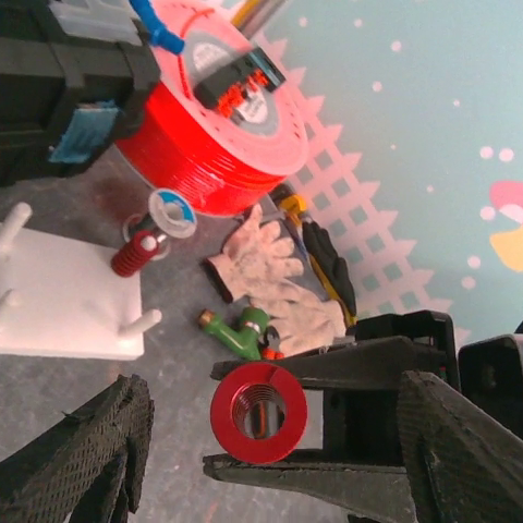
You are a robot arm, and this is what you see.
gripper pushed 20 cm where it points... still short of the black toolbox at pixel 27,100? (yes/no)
Yes
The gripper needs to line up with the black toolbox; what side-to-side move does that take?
Left: 19.0 cm
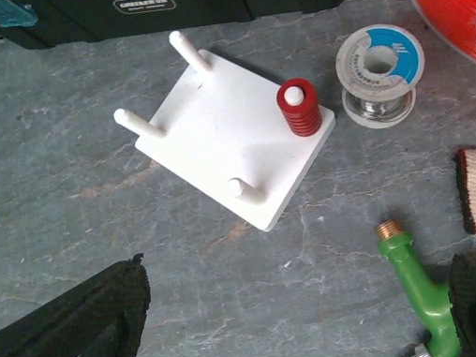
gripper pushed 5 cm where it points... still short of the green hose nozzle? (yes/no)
Yes
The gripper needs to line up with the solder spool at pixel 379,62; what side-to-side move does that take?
Right: 6.7 cm
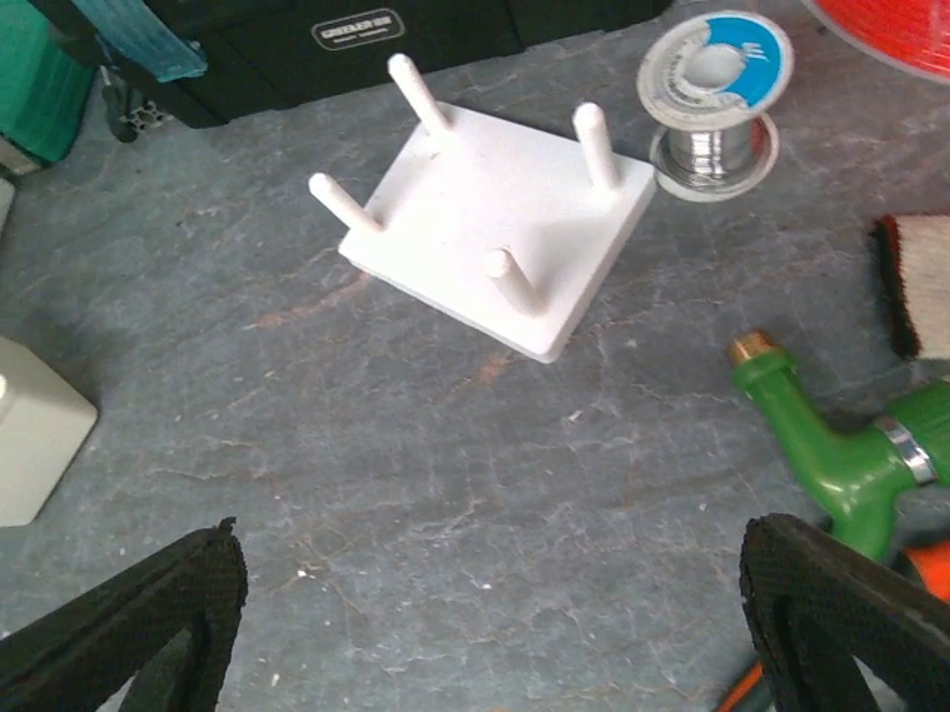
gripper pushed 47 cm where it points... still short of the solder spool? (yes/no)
No
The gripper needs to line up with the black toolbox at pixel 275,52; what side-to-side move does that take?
Left: 13.7 cm
